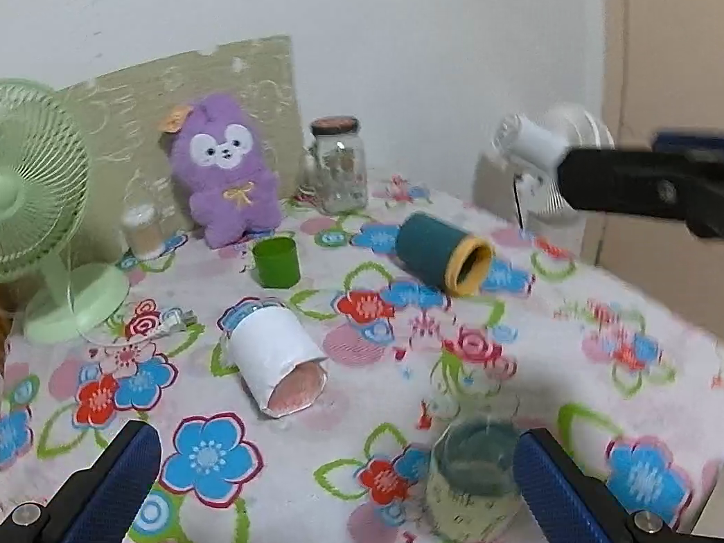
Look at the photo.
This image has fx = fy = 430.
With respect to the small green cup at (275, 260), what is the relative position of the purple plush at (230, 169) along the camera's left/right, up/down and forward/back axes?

Left 7.9 centimetres, up 13.9 centimetres, forward 8.6 centimetres

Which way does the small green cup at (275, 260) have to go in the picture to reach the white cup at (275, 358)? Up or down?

Down

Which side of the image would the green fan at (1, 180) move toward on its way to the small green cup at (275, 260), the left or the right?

Right

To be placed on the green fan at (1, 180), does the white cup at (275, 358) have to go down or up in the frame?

Up

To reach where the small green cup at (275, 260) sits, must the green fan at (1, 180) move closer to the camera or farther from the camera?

Farther

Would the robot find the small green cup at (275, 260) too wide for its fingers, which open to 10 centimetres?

No

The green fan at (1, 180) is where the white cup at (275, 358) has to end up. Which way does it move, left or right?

Left

